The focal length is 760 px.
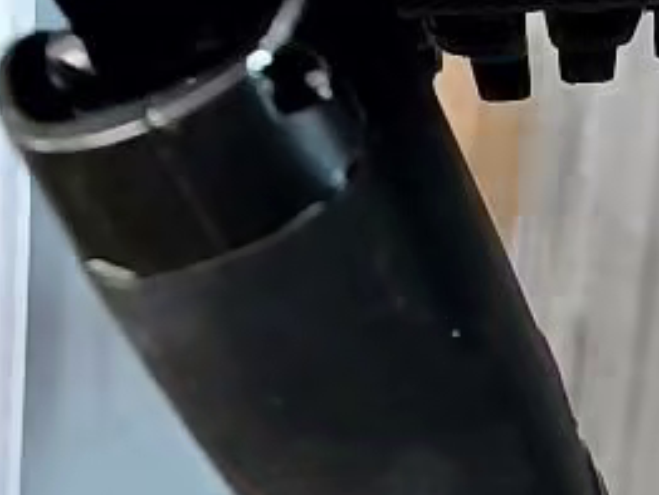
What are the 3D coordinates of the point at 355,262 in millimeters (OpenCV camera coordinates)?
(2, 1, 70)

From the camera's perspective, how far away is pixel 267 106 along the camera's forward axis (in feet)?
0.209

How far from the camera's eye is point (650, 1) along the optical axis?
0.068 meters

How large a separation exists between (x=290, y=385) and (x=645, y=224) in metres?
0.637

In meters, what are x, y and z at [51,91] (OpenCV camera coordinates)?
(-0.022, -0.013, 0.071)

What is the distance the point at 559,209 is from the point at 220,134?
0.690 metres

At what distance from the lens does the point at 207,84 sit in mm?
63

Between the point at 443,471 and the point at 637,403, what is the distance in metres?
0.637

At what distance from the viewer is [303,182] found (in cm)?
6.6

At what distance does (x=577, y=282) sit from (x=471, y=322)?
65.9cm

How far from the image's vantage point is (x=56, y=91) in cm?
7.1

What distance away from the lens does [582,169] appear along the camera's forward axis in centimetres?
69.4

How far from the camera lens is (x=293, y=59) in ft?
0.207

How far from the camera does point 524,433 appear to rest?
0.275ft

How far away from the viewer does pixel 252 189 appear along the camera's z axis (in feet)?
0.216

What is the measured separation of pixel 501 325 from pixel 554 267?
669 millimetres

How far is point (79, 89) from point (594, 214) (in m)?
0.669

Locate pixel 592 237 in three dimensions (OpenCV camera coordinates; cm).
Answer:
(24.5, -1.1, 68.6)
